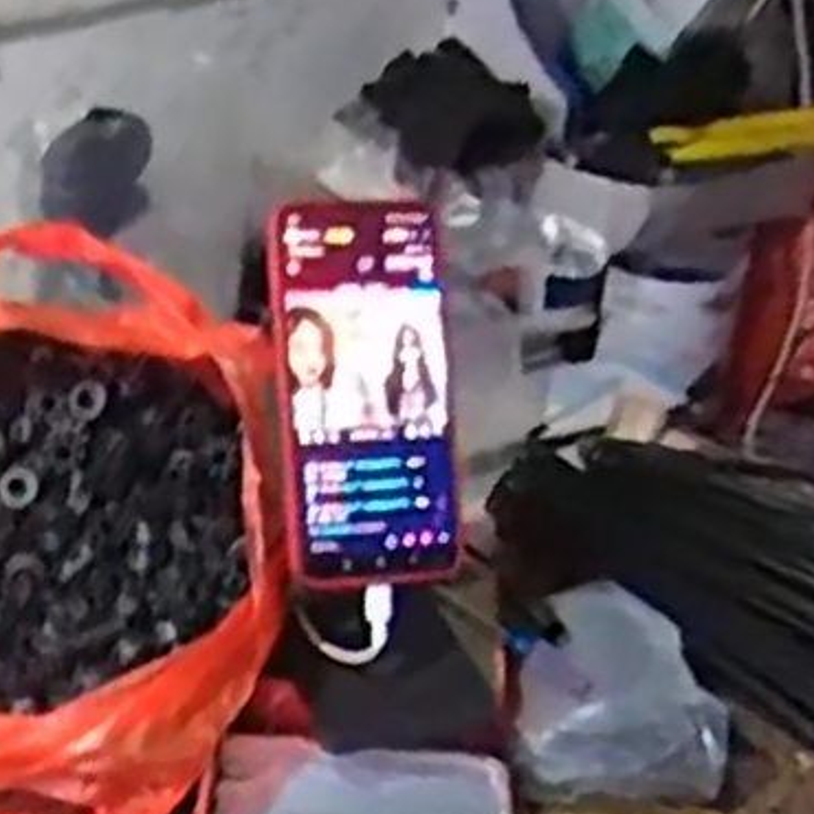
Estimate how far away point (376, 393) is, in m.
0.615
